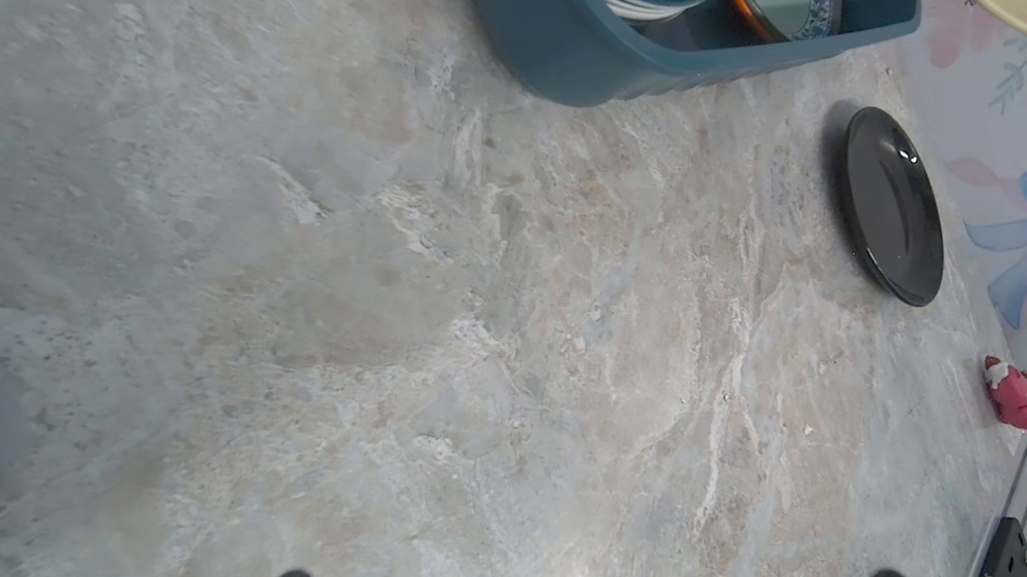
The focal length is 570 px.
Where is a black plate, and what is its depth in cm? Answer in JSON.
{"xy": [894, 202], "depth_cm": 45.7}
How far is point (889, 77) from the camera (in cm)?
52.8
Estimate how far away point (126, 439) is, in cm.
15.0
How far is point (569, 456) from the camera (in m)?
0.232
